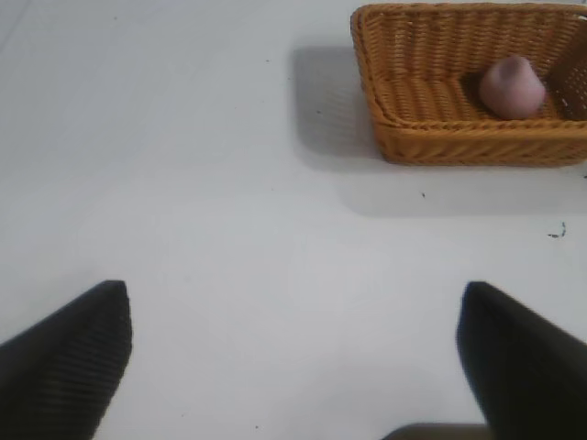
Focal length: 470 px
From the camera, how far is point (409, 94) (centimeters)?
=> 50.1
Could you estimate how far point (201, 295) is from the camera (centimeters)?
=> 36.0
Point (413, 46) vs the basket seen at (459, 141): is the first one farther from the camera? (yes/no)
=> Yes
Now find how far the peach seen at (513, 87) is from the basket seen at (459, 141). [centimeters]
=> 11.4
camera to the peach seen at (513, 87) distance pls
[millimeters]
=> 460
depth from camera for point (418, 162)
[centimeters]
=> 44.4
